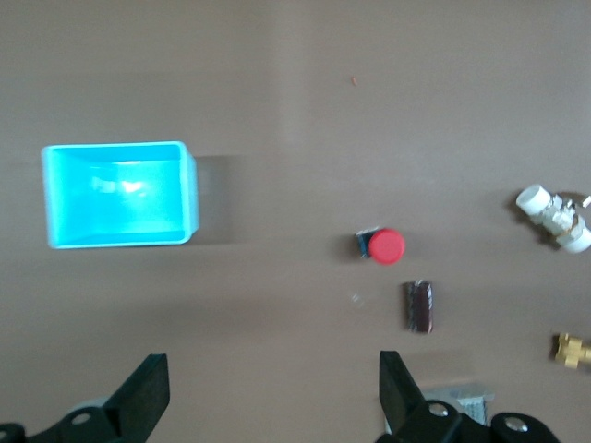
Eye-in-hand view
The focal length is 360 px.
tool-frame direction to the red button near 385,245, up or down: up
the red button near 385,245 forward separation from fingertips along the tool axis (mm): 219
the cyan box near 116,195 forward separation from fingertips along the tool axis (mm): 285
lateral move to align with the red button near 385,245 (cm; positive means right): 10
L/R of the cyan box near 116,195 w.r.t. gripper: left
